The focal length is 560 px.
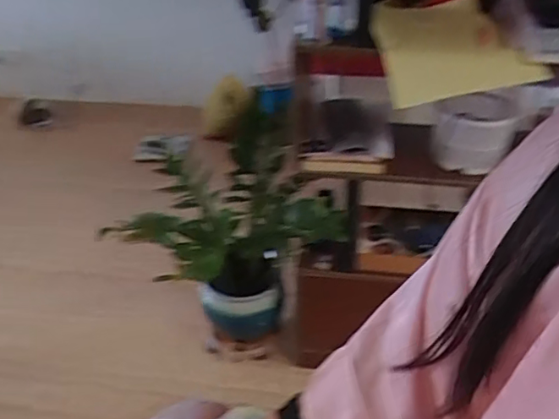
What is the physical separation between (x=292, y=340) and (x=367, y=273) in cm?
37.2

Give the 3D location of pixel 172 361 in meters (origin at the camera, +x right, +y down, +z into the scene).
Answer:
(-0.357, 0.508, 1.855)

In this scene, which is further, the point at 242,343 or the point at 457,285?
the point at 242,343

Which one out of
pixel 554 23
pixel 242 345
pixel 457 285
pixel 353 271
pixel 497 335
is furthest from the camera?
pixel 242 345

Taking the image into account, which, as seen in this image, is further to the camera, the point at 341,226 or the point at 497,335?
the point at 341,226

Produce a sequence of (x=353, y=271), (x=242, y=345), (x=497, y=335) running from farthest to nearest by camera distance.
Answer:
(x=242, y=345), (x=353, y=271), (x=497, y=335)

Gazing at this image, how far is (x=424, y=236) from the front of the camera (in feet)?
5.441

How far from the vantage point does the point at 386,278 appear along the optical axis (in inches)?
62.86

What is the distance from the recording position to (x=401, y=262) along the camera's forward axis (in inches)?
63.26

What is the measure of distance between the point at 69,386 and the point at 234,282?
25.72 inches

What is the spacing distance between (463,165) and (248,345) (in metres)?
0.880

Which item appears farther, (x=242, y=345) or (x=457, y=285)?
(x=242, y=345)

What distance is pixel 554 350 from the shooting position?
270 millimetres

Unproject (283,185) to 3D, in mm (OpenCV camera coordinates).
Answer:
(12, -69, 1603)

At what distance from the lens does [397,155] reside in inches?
52.77

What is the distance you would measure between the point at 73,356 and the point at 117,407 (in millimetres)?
299

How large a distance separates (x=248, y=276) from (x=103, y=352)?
62.8 centimetres

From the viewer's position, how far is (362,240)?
1.628m

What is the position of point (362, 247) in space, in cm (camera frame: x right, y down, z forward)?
(24.0, 11.1, 161.4)

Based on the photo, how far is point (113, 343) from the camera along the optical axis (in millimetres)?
1953

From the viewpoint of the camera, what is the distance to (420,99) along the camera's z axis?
1077 millimetres

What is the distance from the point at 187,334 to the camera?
1891 mm

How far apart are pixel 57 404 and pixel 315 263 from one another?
35.60 inches
